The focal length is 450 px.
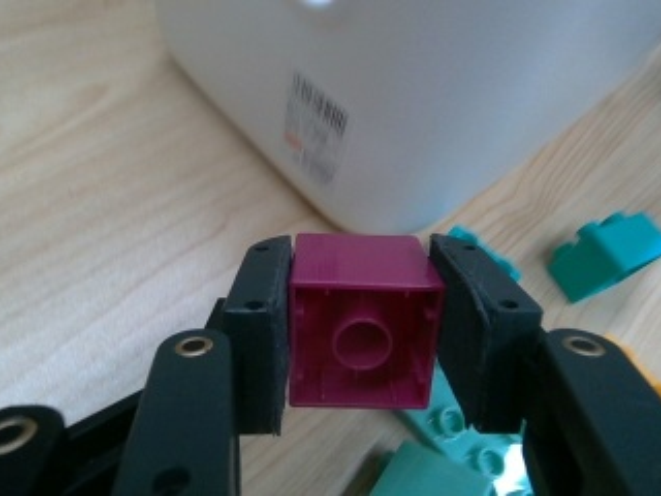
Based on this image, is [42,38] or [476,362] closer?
[476,362]

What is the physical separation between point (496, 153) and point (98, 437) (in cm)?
14.7

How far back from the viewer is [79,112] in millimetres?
193

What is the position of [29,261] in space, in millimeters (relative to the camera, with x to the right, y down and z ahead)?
(-106, 5, 154)

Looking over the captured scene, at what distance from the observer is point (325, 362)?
9.5cm

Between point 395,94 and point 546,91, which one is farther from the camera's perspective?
point 546,91

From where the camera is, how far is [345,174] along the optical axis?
0.492 ft

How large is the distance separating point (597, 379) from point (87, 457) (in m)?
0.07

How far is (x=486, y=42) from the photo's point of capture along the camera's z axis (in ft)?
0.33

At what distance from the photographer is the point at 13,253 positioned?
0.505 feet

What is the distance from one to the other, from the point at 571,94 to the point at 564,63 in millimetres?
59

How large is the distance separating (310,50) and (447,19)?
4.4cm

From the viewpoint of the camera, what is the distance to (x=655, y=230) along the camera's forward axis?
7.23 inches

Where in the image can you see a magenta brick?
[364, 319]

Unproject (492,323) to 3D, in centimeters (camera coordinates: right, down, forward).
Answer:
(2.6, 1.2, 7.4)

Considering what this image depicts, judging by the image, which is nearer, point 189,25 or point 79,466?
point 79,466

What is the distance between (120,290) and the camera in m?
0.16

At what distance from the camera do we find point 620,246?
0.17 m
